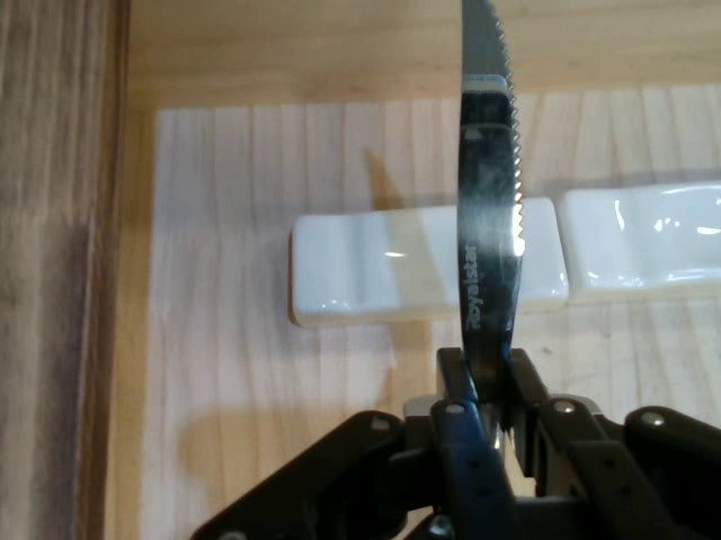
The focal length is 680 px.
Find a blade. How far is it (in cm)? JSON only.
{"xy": [491, 244], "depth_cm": 16.4}
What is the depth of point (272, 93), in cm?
30.3
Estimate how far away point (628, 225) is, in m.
0.27
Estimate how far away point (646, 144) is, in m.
0.30
